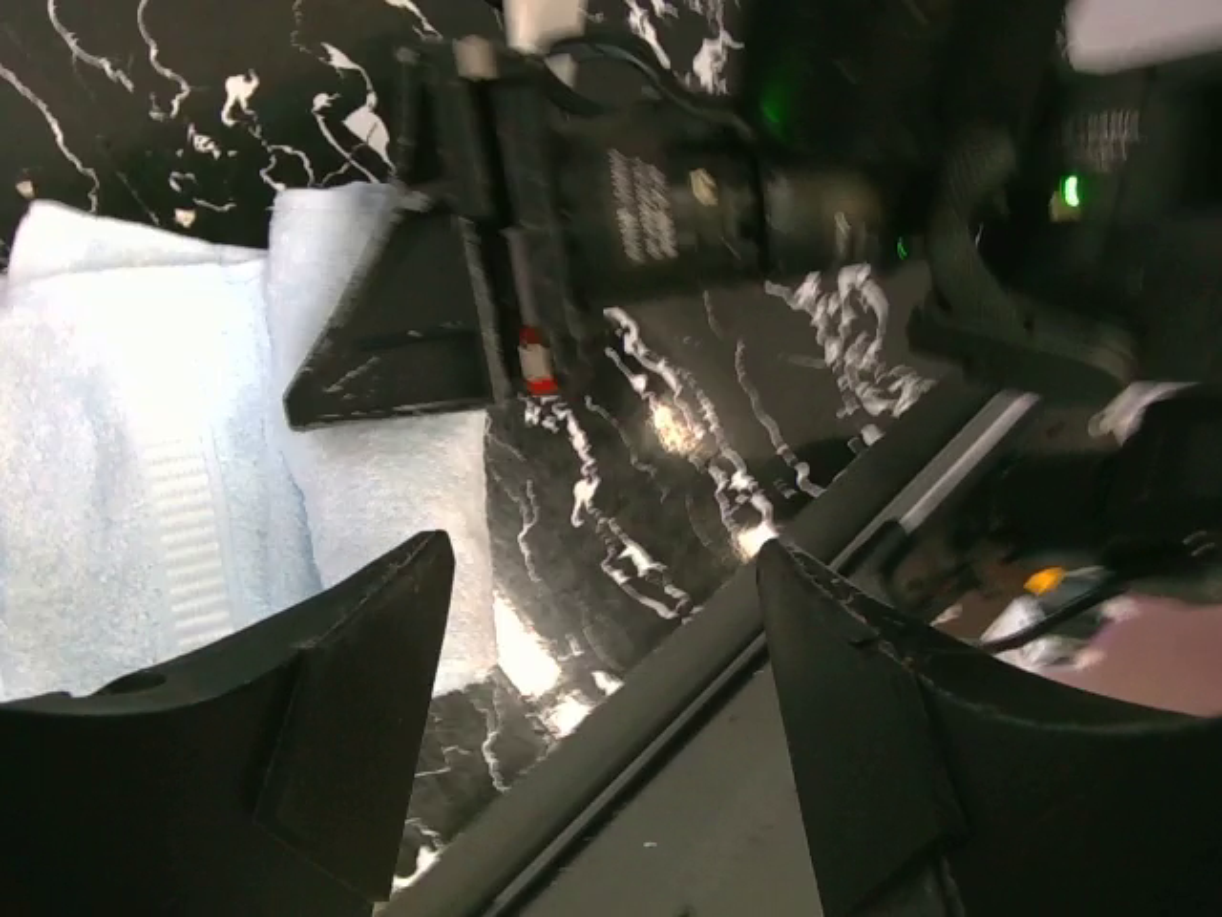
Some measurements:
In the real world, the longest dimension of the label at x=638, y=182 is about 2.8 cm.
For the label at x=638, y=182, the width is 1.5 cm.
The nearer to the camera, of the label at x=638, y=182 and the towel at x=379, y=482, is the label.
